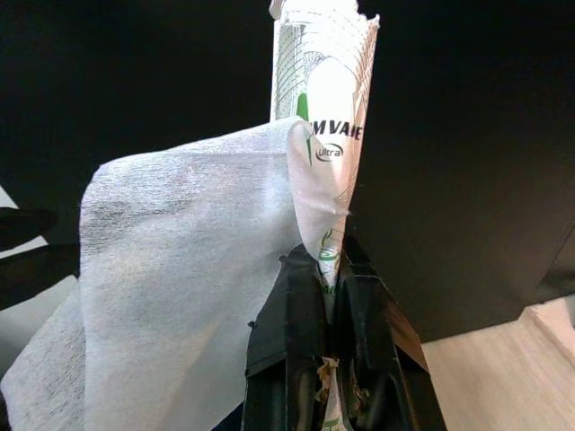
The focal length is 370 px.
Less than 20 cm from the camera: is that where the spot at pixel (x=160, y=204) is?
yes
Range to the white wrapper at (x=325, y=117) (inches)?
It's 3.0 in away.
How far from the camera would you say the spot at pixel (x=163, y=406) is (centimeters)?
Estimated at 9.3 cm.
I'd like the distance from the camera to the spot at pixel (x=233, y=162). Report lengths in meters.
Depth: 0.087 m.
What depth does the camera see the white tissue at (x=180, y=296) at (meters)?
0.091 m from the camera.
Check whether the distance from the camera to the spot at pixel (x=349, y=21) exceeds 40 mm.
yes
